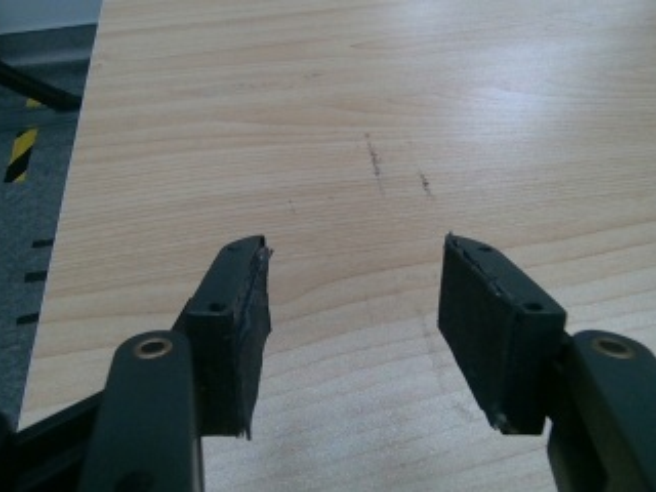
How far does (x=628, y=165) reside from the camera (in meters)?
0.219

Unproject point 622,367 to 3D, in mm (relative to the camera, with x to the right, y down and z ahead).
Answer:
(43, 18, 66)

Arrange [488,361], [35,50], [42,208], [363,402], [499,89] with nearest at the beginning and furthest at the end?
1. [488,361]
2. [363,402]
3. [499,89]
4. [42,208]
5. [35,50]

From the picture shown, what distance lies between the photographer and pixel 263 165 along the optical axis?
0.216m

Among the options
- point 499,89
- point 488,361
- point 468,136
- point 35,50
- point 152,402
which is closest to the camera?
point 152,402

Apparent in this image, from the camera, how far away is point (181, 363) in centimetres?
6.6

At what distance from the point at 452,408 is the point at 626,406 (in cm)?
10.0

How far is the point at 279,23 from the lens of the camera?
0.944ft

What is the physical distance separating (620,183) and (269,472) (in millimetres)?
198

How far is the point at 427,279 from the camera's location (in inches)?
7.12

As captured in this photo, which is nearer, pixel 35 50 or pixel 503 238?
pixel 503 238

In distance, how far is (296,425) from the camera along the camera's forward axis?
14.8cm

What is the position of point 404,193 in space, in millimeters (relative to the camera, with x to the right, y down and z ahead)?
(35, -24, 207)

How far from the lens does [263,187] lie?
0.208 m

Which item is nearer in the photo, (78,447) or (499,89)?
(78,447)

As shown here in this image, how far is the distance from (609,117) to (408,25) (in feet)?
0.431

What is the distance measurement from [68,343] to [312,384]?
0.306 ft

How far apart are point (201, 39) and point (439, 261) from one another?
0.207 m

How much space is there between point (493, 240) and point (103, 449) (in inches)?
6.81

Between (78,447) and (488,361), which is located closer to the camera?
(78,447)

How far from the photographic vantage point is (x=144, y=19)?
0.950 ft

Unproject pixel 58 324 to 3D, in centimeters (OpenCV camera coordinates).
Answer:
(-10.5, 3.1, 16.8)

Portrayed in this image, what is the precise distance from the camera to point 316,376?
0.517ft
